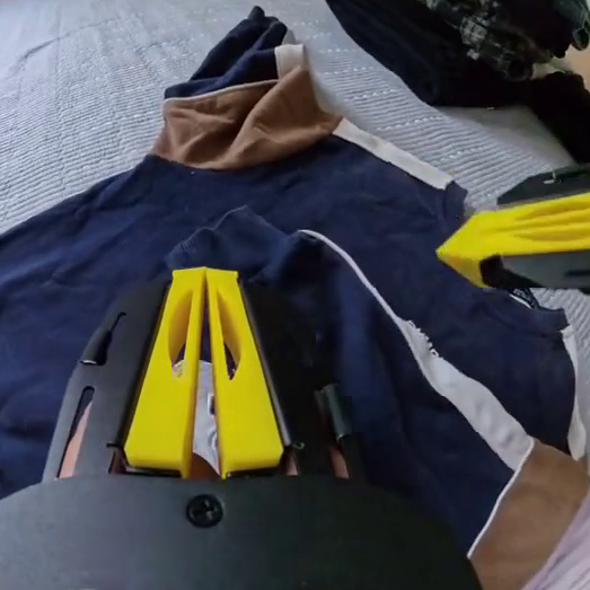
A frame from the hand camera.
Question: Compare the depth of the surface at x=433, y=97 and the surface at x=179, y=133; which is closer to the camera?
Answer: The surface at x=179, y=133.

Question: Estimate the distance from the camera to the surface at x=241, y=3. Report lengths in centimetres.
Answer: Approximately 51.0 cm.

Question: Between the surface at x=12, y=425 and the surface at x=433, y=97, what's the distance? Report lengths in centimetres.
Answer: Approximately 61.9 cm.

Question: Find which of the surface at x=226, y=37 and the surface at x=458, y=302 lies farther from the camera.
Answer: The surface at x=226, y=37.

Question: Report the depth value at the surface at x=327, y=306. Report lengths in centimetres.
Answer: Approximately 22.7 cm.

Question: I want to know how far the surface at x=179, y=133 is from the surface at x=327, y=306. Report lengths in centimetres.
Answer: Approximately 22.7 cm.

Question: Where along the depth axis is the surface at x=12, y=425, counting from the camera? Report lengths in centimetres.
Answer: Approximately 15.2 cm.

